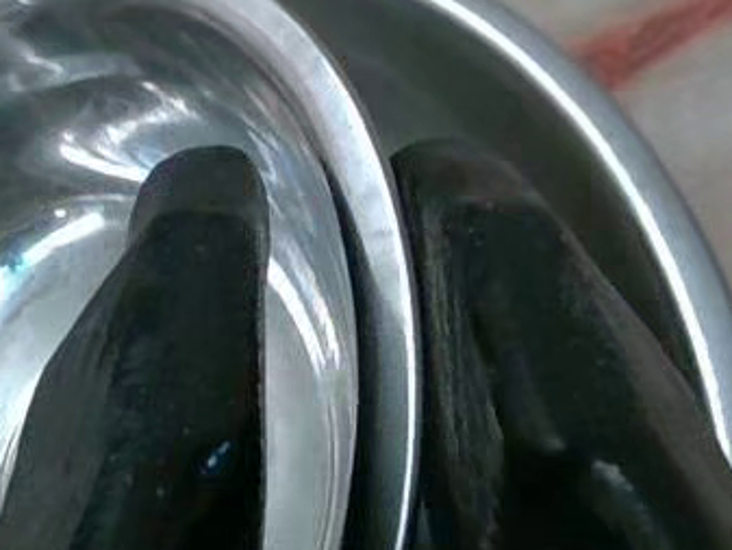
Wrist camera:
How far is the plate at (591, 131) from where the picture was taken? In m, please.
0.125 m
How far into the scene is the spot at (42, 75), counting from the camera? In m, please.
0.138 m
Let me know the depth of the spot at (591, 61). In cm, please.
14.9 cm
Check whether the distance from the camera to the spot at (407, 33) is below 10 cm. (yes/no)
no
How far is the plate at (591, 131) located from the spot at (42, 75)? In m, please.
0.086 m
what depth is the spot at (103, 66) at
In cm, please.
13.3 cm
